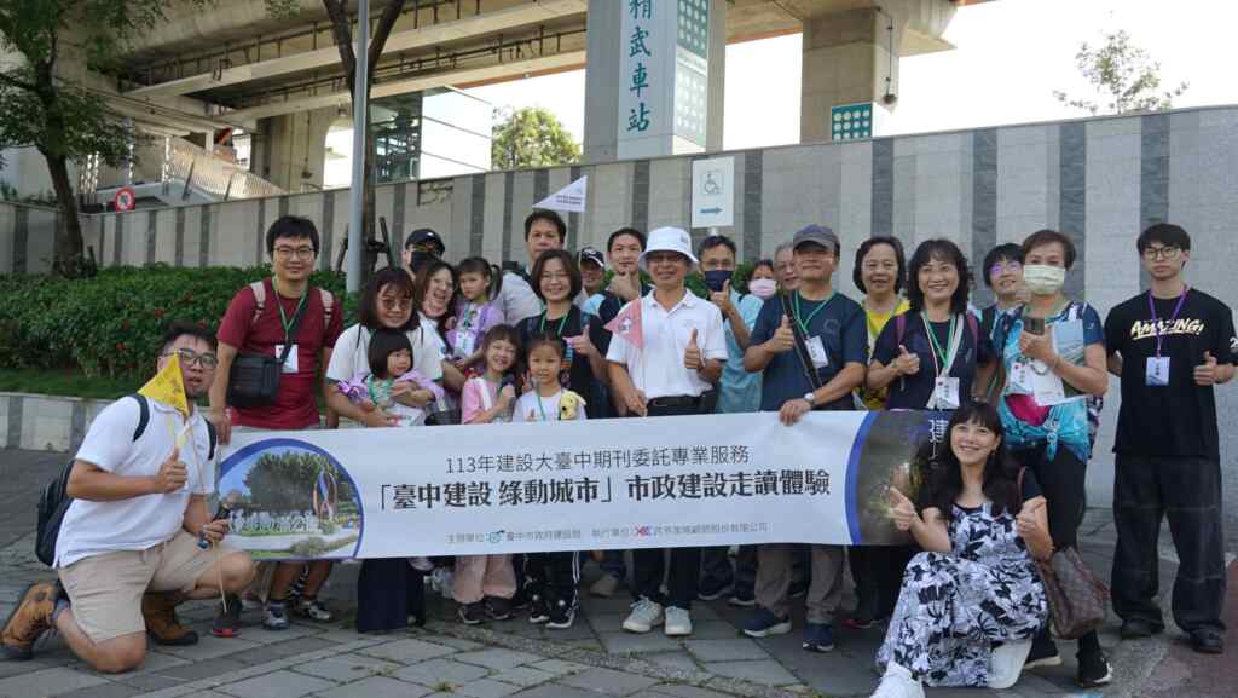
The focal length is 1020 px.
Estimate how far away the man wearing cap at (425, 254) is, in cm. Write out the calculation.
Opposite edges: (404, 262), (440, 236)
Real size ≈ 28.8 cm
Size in the image = √((440 - 404)² + (262 - 236)²) = 44 px
Distance = focal length · real size / size in the image = 1020 · 28.8 / 44 = 667.6 cm
